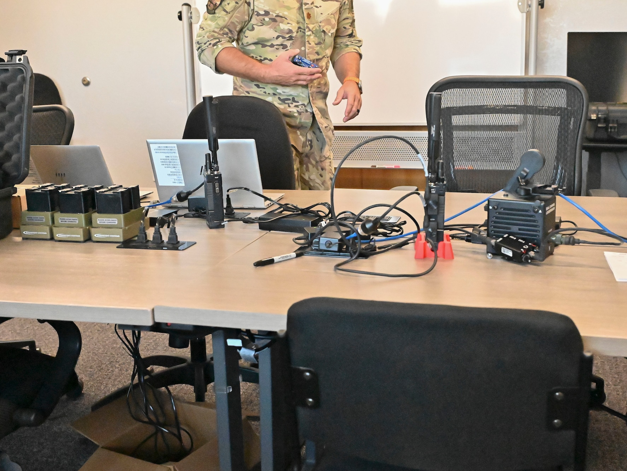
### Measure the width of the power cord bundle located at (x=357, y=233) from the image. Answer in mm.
~331 mm

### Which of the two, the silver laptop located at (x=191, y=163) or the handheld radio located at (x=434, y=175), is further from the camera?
the silver laptop

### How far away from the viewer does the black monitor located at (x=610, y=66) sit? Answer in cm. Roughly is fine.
~466 cm

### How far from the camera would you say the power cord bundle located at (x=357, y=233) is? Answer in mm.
~2075 mm

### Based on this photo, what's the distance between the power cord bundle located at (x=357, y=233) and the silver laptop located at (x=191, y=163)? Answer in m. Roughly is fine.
~0.68 m

